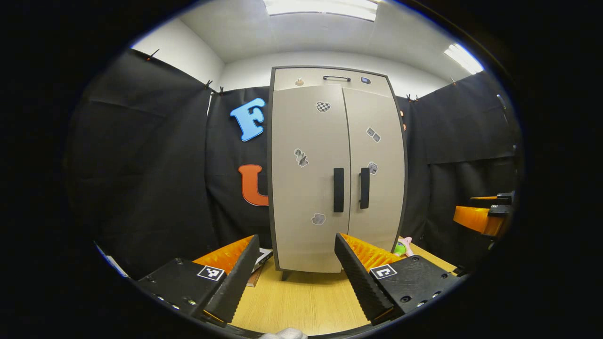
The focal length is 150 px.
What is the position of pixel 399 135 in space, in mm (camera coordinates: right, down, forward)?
(345, -142, 433)

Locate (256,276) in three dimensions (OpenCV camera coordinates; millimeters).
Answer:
(-211, 558, 520)

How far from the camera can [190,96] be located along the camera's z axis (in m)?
0.61

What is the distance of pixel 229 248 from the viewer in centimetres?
10.4

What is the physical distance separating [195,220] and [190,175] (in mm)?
303

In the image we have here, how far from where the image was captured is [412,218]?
91.0 centimetres

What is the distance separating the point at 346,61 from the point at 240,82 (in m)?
1.14

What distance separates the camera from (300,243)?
450mm

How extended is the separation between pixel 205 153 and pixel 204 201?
0.35m

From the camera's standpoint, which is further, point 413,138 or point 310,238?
point 413,138

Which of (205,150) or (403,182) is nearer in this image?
(403,182)

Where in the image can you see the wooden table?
(301, 301)

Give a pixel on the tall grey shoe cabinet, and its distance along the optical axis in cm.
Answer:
[337,77], 45.6 cm

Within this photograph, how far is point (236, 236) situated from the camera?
34.42 inches

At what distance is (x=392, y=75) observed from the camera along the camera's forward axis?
44.46 inches

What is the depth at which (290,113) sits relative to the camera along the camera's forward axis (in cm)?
43.5

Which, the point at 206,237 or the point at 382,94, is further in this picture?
the point at 206,237

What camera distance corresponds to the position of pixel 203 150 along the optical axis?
2.613ft

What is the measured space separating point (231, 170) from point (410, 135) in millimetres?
1293
